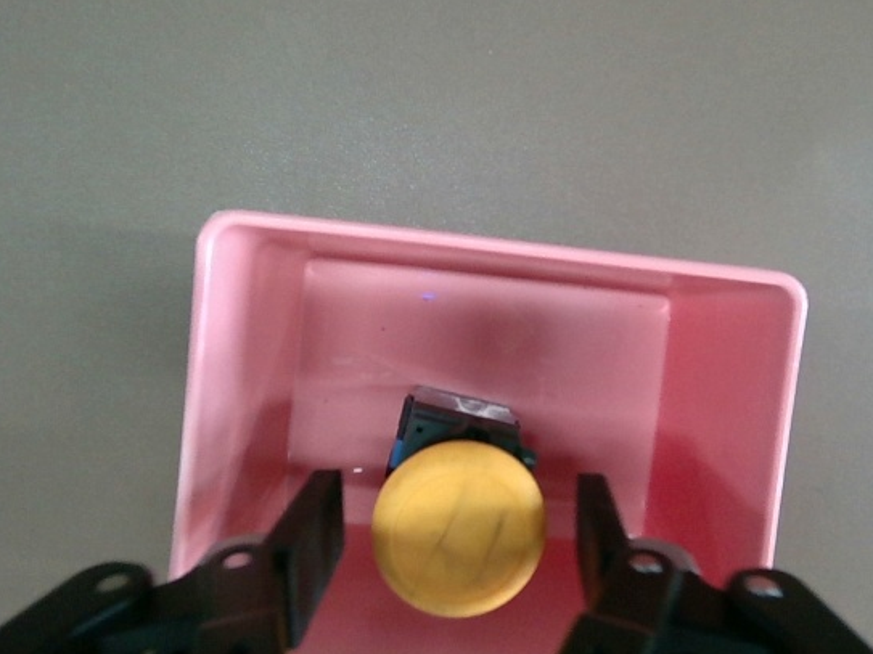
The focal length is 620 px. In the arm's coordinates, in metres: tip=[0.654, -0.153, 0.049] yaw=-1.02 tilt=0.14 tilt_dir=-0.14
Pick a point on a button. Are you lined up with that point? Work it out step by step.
Button: at (459, 529)
Spot straight below the gripper: (463, 505)
Gap right in the image ≈ -0.002 m
Gap up in the image ≈ 0.006 m (measured parallel to the ground, though from here the point appears below the landing spot)
Image right, in the arm's axes = (cos(yaw), sin(yaw)) = (cos(-1.02), sin(-1.02)) = (0.523, -0.852)
Image up, in the arm's axes = (-sin(yaw), cos(yaw)) = (0.852, 0.523)
Move = gap right * image right + gap up * image up = -0.002 * (0.523, -0.852) + 0.006 * (0.852, 0.523) = (0.004, 0.005) m
Target = tip + move = (0.654, -0.153) + (0.004, 0.005) = (0.658, -0.148) m
Distance to move = sqrt(0.004^2 + 0.005^2) = 0.006 m
Lined up (within 0.02 m)? 0.006 < 0.02, so yes
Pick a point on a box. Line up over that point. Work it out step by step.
Box: at (245, 373)
Spot straight below the gripper: (463, 505)
Gap right in the image ≈ -0.057 m
Gap up in the image ≈ 0.036 m
Image right, in the arm's axes = (cos(yaw), sin(yaw)) = (cos(-1.02), sin(-1.02)) = (0.523, -0.852)
Image up, in the arm's axes = (-sin(yaw), cos(yaw)) = (0.852, 0.523)
Move = gap right * image right + gap up * image up = -0.057 * (0.523, -0.852) + 0.036 * (0.852, 0.523) = (0.001, 0.067) m
Target = tip + move = (0.654, -0.153) + (0.001, 0.067) = (0.655, -0.086) m
Distance to move = sqrt(0.001^2 + 0.067^2) = 0.067 m
Lined up before moving (within 0.02 m)? 0.067 >= 0.02, so no
